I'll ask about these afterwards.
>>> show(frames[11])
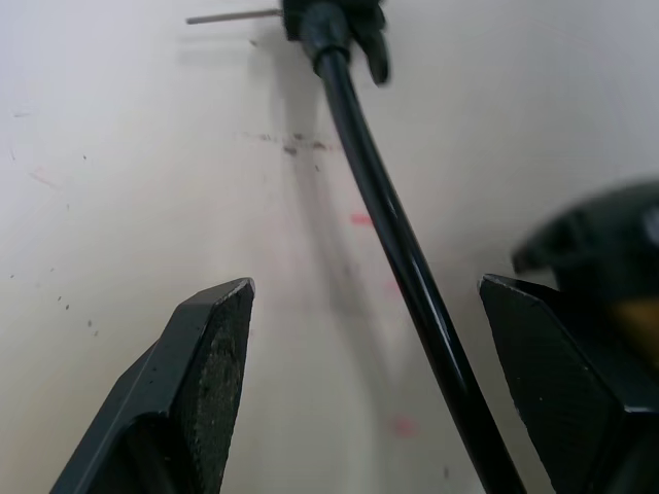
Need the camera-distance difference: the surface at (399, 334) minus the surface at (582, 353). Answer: It's 37 mm farther away.
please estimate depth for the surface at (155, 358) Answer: About 65 mm.
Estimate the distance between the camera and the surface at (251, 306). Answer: Close to 103 mm.
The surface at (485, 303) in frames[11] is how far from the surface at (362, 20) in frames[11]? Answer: Estimated: 81 mm.
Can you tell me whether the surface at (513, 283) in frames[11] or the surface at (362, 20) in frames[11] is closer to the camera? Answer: the surface at (513, 283) in frames[11]
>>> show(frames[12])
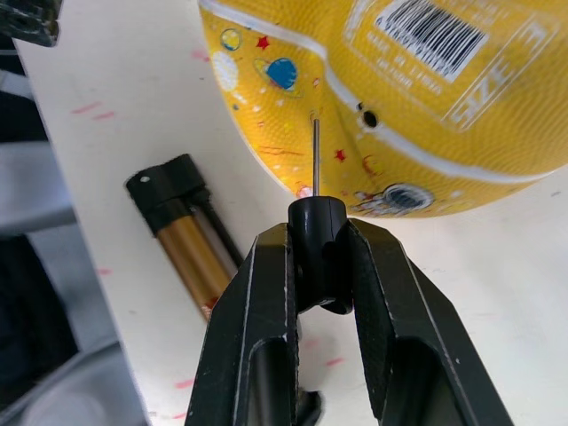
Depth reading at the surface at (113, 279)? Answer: 243 mm from the camera.
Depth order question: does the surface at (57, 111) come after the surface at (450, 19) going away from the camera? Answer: yes
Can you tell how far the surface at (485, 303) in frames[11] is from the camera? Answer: The depth is 98 mm.
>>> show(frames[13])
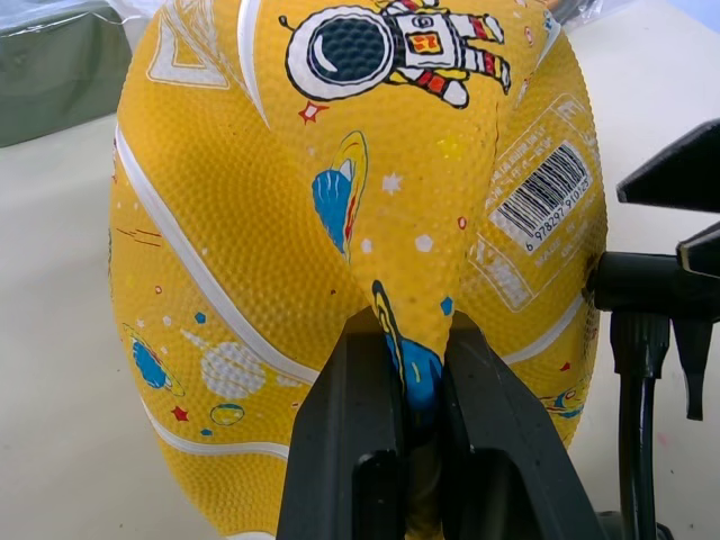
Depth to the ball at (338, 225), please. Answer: Close to 71 mm.
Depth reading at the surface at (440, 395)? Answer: 66 mm or so.
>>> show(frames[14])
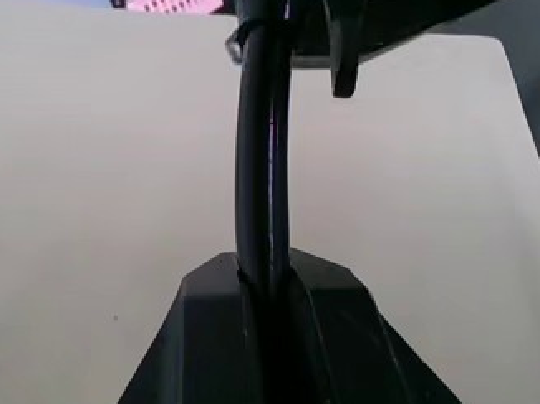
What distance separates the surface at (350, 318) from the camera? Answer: 71 mm, roughly.
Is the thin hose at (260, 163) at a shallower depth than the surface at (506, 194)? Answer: yes
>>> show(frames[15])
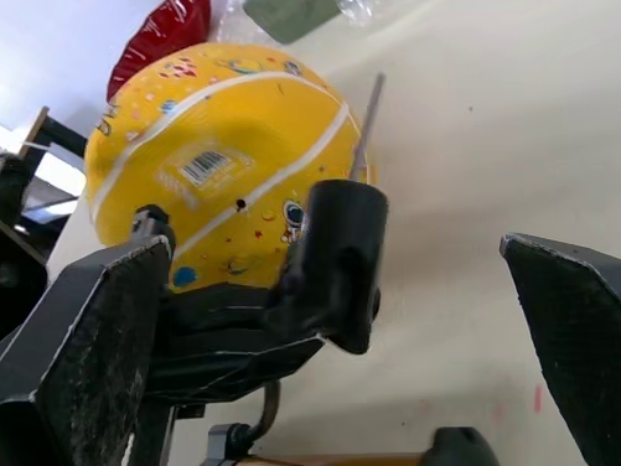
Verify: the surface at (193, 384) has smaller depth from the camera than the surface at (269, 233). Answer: yes
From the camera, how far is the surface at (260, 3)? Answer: Maybe 477 mm.
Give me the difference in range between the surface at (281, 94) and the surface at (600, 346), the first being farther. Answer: Approximately 180 mm.
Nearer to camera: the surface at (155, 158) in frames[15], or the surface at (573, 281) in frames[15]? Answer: The surface at (573, 281) in frames[15] is closer.
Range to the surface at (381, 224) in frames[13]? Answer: It's roughly 66 mm from the lens.
